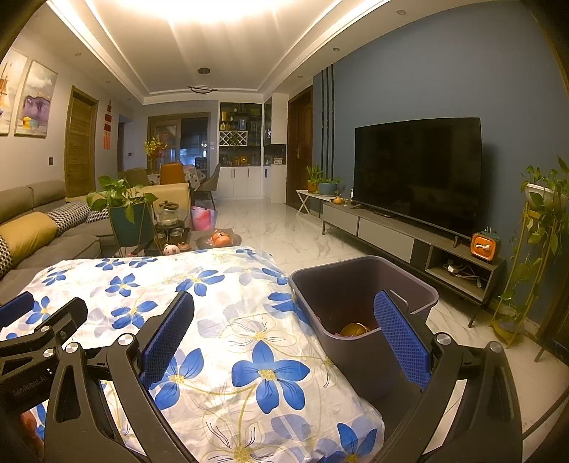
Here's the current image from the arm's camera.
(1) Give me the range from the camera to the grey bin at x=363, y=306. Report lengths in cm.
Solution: The grey bin at x=363, y=306 sits about 51.4 centimetres away.
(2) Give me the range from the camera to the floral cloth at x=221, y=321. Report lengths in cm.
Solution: The floral cloth at x=221, y=321 sits about 30.8 centimetres away.
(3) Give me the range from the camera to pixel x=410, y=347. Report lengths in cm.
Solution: Pixel x=410, y=347 sits about 7.2 centimetres away.
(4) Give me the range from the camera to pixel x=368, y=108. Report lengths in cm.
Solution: Pixel x=368, y=108 sits about 207.6 centimetres away.
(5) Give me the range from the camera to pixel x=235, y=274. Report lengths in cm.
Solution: Pixel x=235, y=274 sits about 44.8 centimetres away.
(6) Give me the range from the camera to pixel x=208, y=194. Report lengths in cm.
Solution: Pixel x=208, y=194 sits about 404.8 centimetres away.
